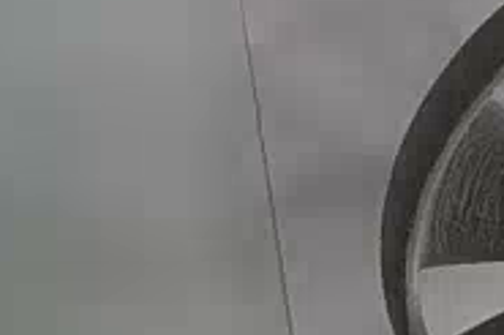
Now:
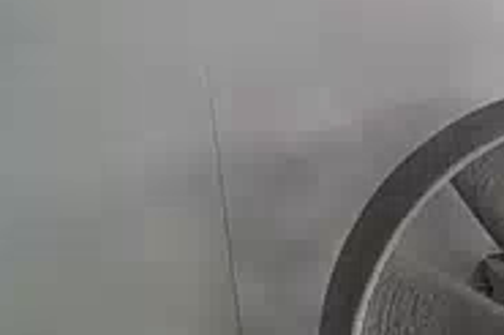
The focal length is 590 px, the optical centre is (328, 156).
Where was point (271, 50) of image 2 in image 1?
out of view
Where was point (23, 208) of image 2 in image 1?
[43, 69]
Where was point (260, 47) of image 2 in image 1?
out of view
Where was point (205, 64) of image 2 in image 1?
out of view
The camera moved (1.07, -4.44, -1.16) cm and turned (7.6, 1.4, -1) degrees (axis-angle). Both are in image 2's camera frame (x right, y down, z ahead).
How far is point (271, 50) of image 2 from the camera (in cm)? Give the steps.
In image 1: out of view, so can't triangulate
Depth ≈ 38.9 cm
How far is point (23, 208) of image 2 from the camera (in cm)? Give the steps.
In image 1: (43, 69)
Lens distortion: small
With the camera's turn undone = (43, 69) rotated by (-7.6, -1.4, 1) degrees = (29, 142)
Disparity in y = 142 - 208 = -66 px
Pixels from centre = 142 - 156 = -14 px
Depth = (focal length × move down - pixels from centre × move ahead) / disparity = (590 × (-4.44) - (-14) × (-1.16)) / (-66) = (-2619.6 - 16.24) / (-66) = -2635.84 / (-66) = 39.9 cm
